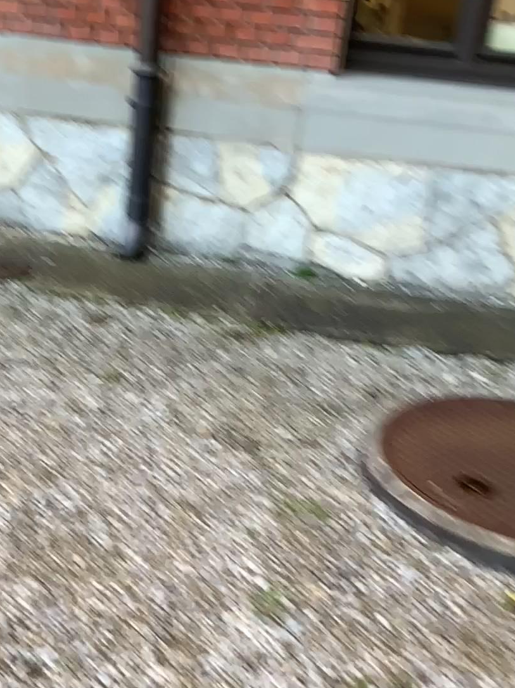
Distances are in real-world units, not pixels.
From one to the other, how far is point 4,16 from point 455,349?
241 cm

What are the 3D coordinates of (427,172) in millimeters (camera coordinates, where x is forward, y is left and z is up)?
(4310, -715, 721)

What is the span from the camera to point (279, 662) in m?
2.13

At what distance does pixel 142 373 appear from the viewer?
135 inches

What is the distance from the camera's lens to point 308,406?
3317 millimetres

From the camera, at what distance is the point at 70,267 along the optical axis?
170 inches

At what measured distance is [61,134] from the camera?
14.5ft

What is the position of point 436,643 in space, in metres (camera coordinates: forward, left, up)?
(2.26, -0.40, -0.67)

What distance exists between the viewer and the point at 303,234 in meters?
4.49

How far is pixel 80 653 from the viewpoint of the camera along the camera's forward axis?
6.84ft

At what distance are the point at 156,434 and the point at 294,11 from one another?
6.88 feet

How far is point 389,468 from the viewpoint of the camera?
2.87 metres

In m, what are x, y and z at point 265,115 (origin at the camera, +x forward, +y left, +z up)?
(4.29, -0.03, 0.97)

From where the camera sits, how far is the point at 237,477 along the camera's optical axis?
9.33 ft
